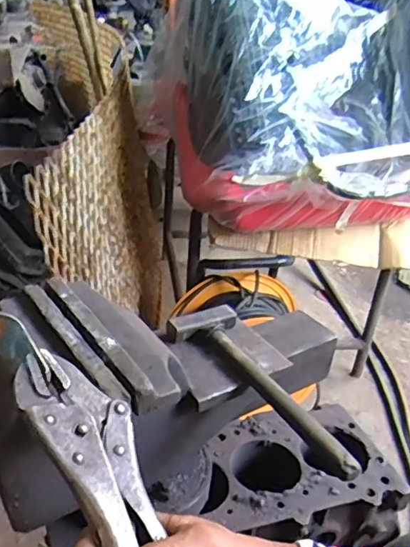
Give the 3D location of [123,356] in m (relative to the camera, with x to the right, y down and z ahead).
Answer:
(-0.069, 0.071, 0.452)

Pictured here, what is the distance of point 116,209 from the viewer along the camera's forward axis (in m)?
1.076

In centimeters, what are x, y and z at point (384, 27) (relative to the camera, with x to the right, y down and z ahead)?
(34.3, -46.6, 109.4)

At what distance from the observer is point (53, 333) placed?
18.81 inches

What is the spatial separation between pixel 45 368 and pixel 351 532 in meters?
0.514

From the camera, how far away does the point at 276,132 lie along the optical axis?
929 millimetres

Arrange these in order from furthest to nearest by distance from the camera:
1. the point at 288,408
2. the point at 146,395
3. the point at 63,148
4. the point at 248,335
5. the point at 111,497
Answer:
the point at 63,148 → the point at 248,335 → the point at 288,408 → the point at 146,395 → the point at 111,497

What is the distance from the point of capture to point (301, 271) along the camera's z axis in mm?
1780

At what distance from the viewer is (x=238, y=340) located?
624 millimetres

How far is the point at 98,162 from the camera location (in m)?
0.983

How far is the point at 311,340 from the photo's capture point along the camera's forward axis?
66.6cm

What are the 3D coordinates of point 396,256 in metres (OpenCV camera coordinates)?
(0.380, -0.031, 1.087)

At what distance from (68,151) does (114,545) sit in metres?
0.679

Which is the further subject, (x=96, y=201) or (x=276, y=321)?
(x=96, y=201)

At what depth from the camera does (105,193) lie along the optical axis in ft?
3.328

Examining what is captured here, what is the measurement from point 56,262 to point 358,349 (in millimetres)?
865

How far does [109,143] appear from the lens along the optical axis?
1.063 meters

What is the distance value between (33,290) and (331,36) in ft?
2.636

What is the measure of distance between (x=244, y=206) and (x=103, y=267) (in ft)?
0.899

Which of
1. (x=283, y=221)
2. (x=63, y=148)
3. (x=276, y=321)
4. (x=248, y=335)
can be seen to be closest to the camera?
(x=248, y=335)

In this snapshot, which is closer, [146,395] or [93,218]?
[146,395]

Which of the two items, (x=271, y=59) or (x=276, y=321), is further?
(x=271, y=59)

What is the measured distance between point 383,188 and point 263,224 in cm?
23.2
